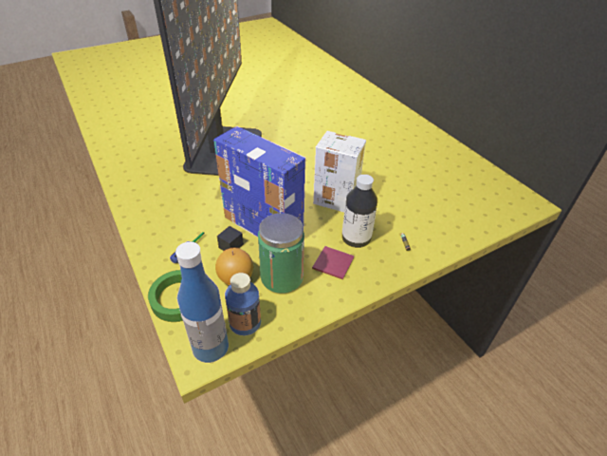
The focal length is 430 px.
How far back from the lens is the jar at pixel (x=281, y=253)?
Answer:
~718 mm
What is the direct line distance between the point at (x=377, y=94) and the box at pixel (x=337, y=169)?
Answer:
~604 mm
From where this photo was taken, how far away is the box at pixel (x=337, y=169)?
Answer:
~899 mm
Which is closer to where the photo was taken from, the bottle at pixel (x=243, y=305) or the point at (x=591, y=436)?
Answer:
the bottle at pixel (x=243, y=305)
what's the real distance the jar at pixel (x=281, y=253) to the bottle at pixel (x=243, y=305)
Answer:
~106 mm
